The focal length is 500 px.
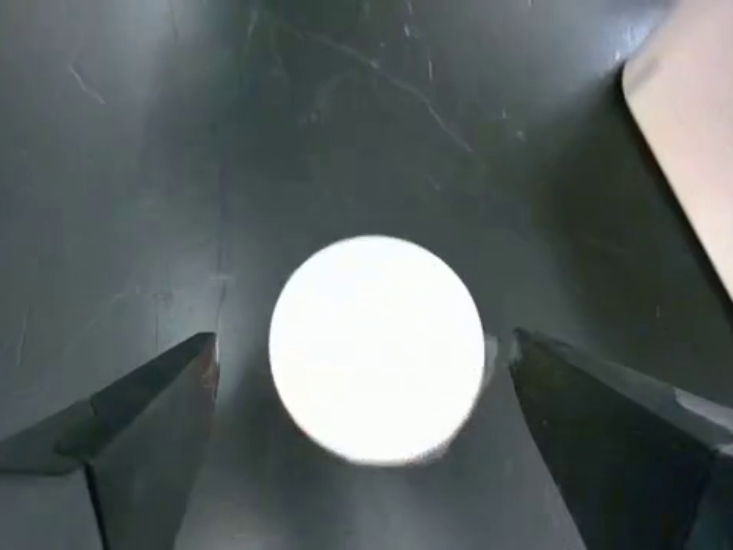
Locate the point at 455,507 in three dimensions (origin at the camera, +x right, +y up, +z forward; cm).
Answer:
(2.8, -7.5, 16.1)

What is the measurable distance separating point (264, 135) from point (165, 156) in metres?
0.037

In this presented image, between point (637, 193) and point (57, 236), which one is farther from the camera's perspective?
point (637, 193)

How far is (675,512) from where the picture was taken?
0.220 feet

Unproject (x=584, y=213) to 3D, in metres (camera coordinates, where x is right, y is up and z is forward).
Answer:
(0.082, 0.024, 0.193)

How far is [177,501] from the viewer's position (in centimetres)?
8.2

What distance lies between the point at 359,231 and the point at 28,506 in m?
0.140

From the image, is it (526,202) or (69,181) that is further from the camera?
(526,202)

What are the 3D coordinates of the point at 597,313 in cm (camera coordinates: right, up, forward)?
(8.3, -1.4, 18.4)

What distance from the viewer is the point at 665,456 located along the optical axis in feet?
0.224

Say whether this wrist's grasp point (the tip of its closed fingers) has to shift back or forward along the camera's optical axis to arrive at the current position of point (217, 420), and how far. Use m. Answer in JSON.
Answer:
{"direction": "forward", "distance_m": 0.045}

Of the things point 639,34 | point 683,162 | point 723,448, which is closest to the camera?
point 723,448

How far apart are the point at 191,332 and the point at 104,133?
0.080 metres

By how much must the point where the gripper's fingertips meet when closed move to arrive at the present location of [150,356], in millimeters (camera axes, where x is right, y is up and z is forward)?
(-73, -9, 46)

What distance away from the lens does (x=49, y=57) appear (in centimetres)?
17.5

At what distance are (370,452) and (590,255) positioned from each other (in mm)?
130

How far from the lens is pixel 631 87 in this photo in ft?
0.629

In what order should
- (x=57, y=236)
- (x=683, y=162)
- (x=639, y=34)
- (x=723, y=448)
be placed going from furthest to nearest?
1. (x=639, y=34)
2. (x=683, y=162)
3. (x=57, y=236)
4. (x=723, y=448)

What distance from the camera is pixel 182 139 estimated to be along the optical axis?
17.5cm

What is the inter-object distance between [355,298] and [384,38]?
0.455 feet

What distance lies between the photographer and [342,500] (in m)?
0.156

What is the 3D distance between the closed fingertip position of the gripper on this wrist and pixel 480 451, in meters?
0.078

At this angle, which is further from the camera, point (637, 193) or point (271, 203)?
point (637, 193)

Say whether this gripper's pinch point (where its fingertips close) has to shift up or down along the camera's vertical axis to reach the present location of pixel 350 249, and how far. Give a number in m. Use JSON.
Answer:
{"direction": "up", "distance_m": 0.023}

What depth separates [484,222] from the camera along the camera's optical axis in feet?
0.609

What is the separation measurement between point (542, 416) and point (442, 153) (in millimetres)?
119

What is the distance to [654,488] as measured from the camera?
2.77 inches
